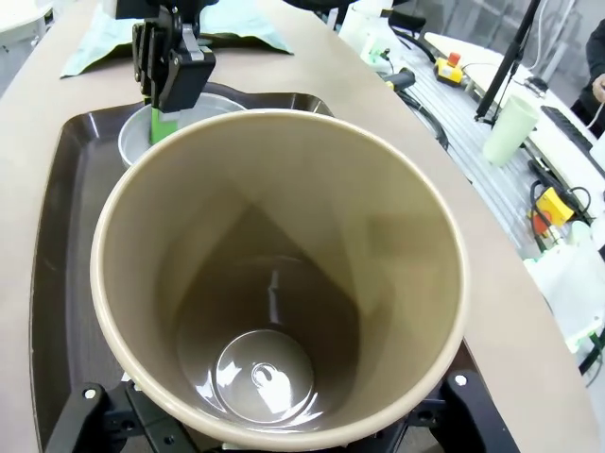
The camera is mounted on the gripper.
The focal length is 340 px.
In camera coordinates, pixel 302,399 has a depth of 160 mm.
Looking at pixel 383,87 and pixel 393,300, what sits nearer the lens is pixel 393,300.
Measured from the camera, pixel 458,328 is 70 mm away.
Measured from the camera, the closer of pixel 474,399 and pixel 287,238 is pixel 474,399.
